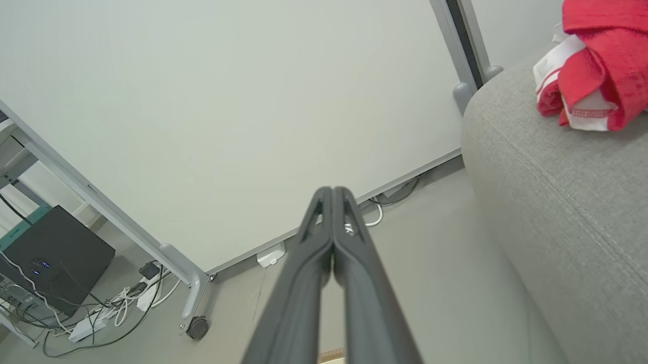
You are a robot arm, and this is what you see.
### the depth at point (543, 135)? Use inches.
roughly 11.3 in

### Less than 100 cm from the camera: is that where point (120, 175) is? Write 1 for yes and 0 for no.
1

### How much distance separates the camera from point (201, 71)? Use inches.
roughly 27.1 in

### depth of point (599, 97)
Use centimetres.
roughly 21.3 cm

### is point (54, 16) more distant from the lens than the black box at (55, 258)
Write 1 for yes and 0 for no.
0

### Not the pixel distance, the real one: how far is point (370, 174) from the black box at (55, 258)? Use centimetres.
roughly 186.3 cm

